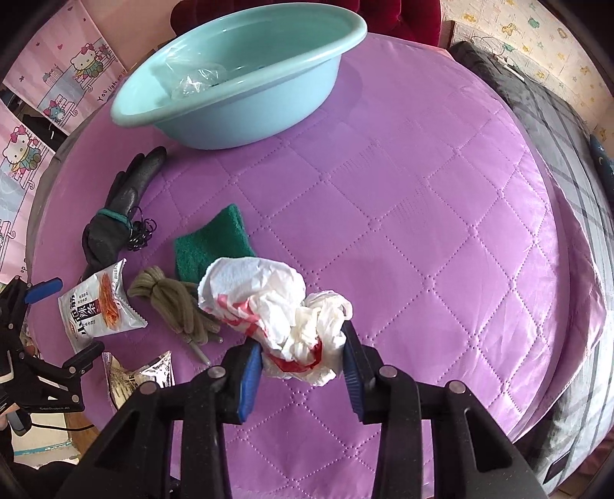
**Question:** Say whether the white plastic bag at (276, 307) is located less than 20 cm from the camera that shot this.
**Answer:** yes

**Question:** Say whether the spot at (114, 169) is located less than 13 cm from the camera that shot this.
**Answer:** no

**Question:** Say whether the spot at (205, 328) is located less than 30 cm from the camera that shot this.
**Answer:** yes

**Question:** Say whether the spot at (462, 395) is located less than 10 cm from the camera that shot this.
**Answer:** yes

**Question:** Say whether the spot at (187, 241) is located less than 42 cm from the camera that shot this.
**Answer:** yes

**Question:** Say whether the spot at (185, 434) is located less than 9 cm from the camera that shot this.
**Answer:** yes

